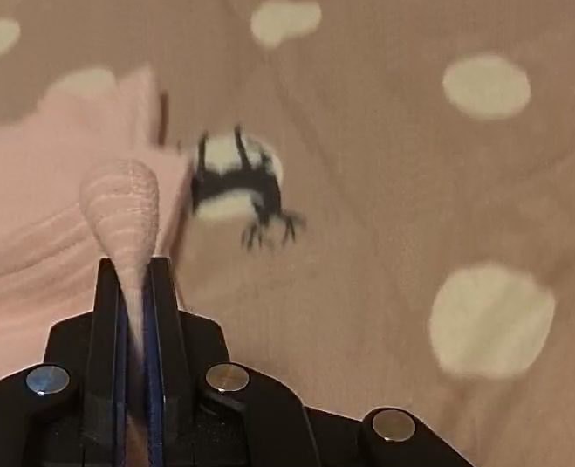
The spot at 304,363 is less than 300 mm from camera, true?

Yes

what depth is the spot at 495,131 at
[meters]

0.338

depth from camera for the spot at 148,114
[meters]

0.350

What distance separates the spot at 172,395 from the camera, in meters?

0.080

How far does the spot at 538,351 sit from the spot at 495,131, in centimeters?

15.8

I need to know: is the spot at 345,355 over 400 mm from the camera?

No

